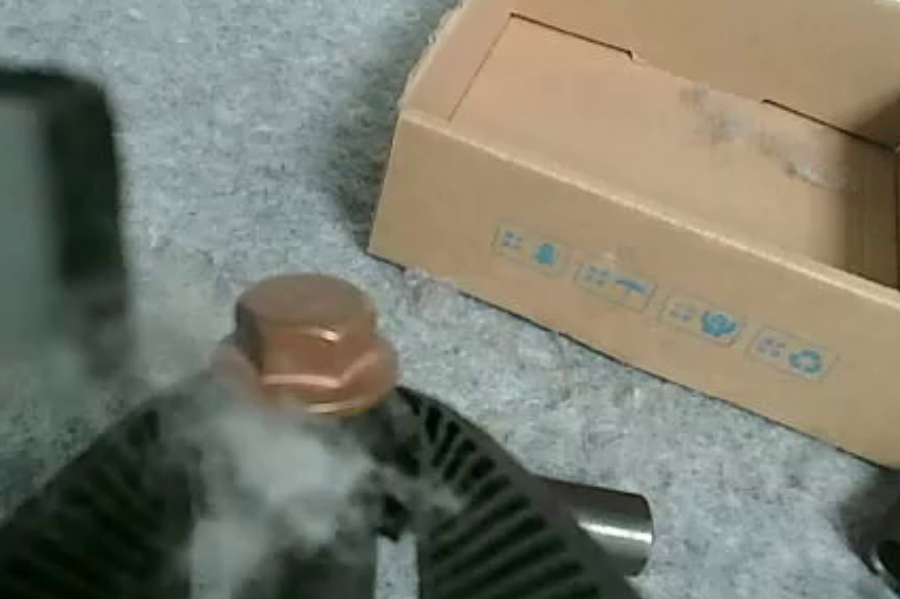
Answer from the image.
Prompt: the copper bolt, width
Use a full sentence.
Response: Side to side, the width of the copper bolt is about 14 mm.

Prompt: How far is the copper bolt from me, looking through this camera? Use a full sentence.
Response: Looking through the camera, the copper bolt is about 98 mm away.

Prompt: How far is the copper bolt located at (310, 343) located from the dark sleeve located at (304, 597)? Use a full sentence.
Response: The dark sleeve lies at a distance from the copper bolt of about 31 mm.

